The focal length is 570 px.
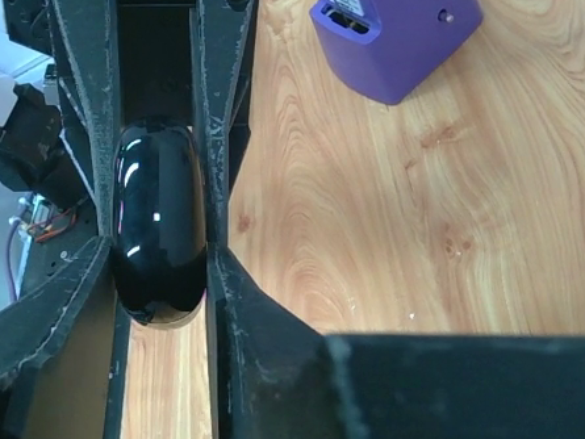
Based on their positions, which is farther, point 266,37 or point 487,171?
point 266,37

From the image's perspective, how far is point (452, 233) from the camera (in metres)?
0.407

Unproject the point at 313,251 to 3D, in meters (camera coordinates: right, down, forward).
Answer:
(0.014, 0.024, 0.446)

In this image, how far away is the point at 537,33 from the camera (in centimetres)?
45.4

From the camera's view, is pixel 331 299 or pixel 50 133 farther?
pixel 50 133

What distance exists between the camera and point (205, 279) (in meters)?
0.134

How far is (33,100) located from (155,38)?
1.185 feet

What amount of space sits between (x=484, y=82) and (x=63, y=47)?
1.169 ft

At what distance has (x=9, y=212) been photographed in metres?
0.650

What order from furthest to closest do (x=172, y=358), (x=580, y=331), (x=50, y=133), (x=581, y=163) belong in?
1. (x=50, y=133)
2. (x=172, y=358)
3. (x=581, y=163)
4. (x=580, y=331)

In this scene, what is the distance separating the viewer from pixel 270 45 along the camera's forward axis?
0.585 m

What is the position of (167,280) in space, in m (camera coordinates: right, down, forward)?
(-0.028, 0.014, 0.126)

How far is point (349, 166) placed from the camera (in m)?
0.470

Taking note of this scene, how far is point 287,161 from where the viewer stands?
500mm

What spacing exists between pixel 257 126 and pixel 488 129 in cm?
20.2

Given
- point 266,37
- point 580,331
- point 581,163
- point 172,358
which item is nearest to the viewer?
point 580,331

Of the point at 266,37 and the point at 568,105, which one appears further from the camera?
the point at 266,37

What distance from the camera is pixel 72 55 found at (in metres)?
0.152

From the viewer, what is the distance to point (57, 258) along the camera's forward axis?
1.849 ft

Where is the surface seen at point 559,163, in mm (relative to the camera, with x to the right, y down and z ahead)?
(169, -37, 400)

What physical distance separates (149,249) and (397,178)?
0.342 metres

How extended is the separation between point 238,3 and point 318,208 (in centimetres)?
30.5

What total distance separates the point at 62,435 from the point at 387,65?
1.376 ft
